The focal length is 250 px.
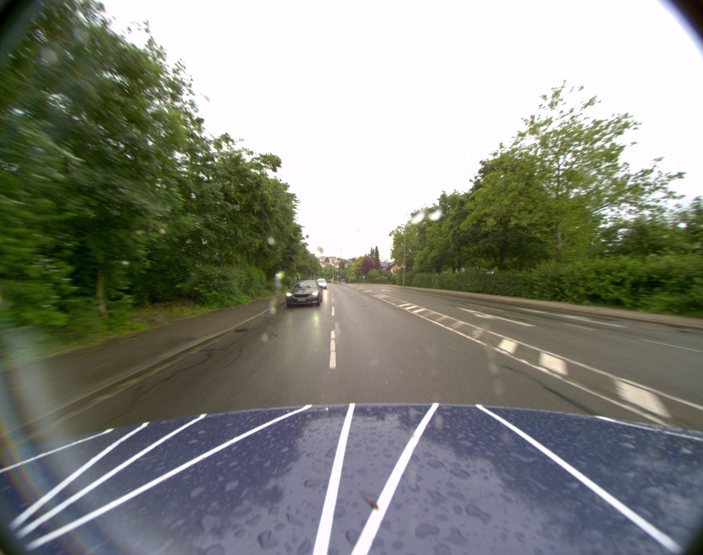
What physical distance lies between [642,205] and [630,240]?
17.6 feet

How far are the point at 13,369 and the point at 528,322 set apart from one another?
13.3 metres

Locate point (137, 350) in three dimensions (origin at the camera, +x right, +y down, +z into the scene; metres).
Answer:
(-4.98, 1.63, 5.71)

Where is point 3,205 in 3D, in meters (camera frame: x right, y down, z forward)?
(-5.54, -1.18, 3.91)

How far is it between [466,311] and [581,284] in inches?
255

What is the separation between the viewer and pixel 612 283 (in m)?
11.4

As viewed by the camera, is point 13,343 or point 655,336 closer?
point 13,343

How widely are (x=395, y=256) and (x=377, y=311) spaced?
35092 mm

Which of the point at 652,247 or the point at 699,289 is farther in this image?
the point at 652,247

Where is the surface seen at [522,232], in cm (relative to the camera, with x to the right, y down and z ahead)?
(1139, -319, 1657)

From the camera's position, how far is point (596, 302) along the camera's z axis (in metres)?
12.2

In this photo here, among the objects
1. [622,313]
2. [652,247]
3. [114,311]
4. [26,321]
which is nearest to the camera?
[26,321]

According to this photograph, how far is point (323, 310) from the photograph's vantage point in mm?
12937

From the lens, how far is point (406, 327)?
8106 millimetres

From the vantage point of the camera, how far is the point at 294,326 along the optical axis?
857 centimetres

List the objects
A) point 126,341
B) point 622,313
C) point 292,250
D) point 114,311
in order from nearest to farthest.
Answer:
point 126,341 < point 114,311 < point 622,313 < point 292,250

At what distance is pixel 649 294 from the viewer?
35.3 ft

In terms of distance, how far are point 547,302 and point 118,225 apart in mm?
19241

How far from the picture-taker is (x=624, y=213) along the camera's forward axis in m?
17.4

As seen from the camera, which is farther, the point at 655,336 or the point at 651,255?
the point at 651,255

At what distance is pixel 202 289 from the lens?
1159 cm

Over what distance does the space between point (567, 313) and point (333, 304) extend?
11.7 meters

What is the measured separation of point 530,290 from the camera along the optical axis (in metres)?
16.2
